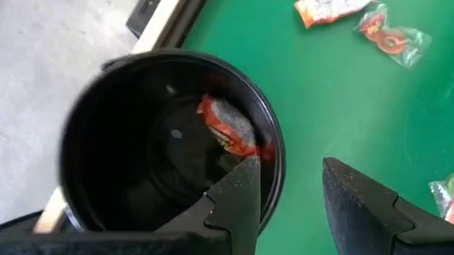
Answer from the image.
Is it true or false that the red candy at (228, 128) lies on the side of the black cup at (141, 152) opposite the right?
false
To push the red candy at (228, 128) closer to the black cup at (141, 152), which way in the camera image should the gripper shove it, left or right?
left
